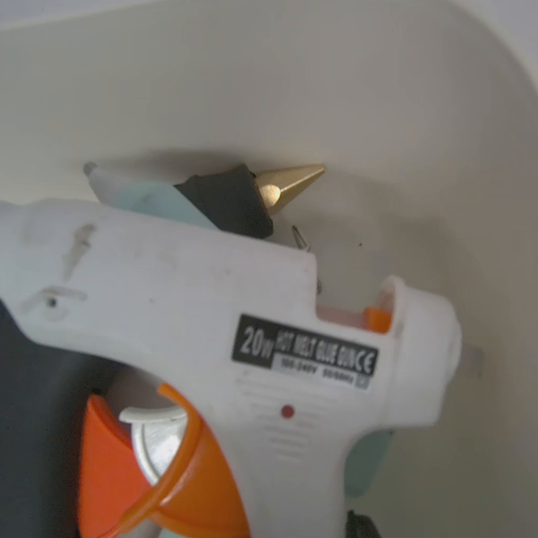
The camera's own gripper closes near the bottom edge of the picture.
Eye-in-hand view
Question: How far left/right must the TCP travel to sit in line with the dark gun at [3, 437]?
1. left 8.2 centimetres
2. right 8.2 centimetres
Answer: 1

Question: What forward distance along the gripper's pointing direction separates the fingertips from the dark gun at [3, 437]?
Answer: 1.8 centimetres

